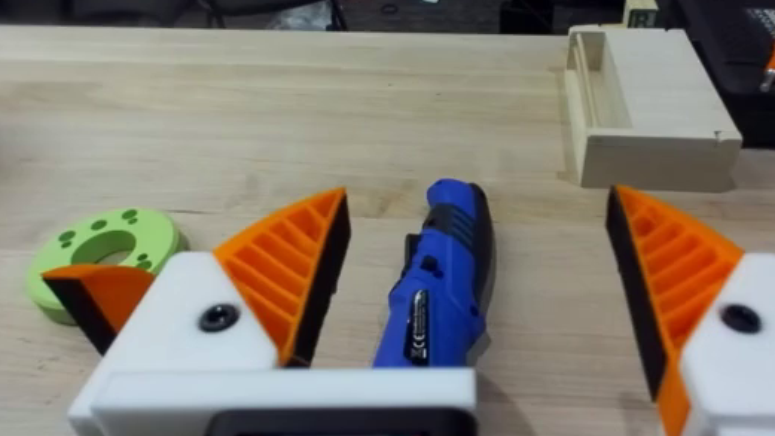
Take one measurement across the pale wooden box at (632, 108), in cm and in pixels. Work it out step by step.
Physical size ≈ 14.5 cm
Edge pixels: (563, 106), (725, 112)
Size in the image = √((725 − 563)² + (112 − 106)²) = 162 px
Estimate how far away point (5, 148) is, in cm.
47.9
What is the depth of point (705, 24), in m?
0.53
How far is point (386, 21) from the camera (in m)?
2.81
